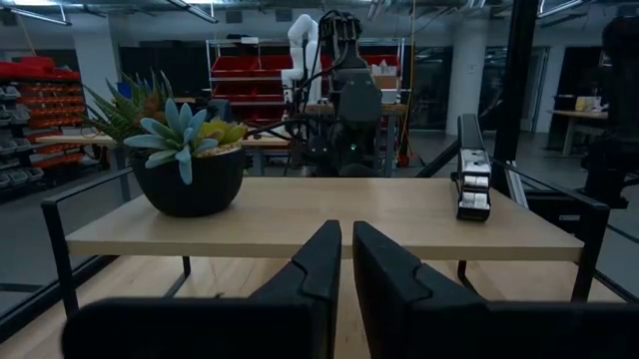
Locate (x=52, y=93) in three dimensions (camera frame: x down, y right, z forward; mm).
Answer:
(-1010, -3035, 3602)

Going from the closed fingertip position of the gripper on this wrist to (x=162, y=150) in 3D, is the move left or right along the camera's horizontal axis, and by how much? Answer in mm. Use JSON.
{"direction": "left", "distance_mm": 130}

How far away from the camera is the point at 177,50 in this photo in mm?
4215

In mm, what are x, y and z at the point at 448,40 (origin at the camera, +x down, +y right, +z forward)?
(-1942, 1731, 4377)

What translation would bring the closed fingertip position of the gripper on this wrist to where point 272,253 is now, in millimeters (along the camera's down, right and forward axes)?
(35, -48, 137)

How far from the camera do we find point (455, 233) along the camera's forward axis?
0.259 metres

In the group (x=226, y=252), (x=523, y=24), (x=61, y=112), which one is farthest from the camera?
(x=61, y=112)

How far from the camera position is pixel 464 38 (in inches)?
170.76

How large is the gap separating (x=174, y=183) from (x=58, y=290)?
29.2 cm

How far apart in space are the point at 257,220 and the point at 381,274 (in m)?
0.226

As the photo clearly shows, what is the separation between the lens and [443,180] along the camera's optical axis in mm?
402

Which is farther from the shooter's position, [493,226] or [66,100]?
[66,100]

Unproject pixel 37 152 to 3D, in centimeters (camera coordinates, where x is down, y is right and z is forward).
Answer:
(-32.8, -303.5, 341.2)

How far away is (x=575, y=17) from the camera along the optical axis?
12.962 feet

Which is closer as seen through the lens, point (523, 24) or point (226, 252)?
point (226, 252)

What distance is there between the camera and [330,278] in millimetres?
67

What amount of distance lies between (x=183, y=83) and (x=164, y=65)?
326 mm

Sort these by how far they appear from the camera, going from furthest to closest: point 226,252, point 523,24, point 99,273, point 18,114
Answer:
point 18,114 → point 523,24 → point 99,273 → point 226,252

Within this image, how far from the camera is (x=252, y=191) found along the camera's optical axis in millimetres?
360

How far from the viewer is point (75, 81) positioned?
3810 millimetres

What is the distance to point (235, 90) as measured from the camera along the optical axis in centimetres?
362.7

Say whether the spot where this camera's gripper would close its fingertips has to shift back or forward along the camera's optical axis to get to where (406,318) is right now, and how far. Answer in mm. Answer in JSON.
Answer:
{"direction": "back", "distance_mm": 49}

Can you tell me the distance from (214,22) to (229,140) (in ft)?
15.177

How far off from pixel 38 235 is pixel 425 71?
462.4 cm

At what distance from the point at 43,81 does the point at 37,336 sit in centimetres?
434.7

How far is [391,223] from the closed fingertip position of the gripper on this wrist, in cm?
17.8

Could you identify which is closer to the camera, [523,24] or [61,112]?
[523,24]
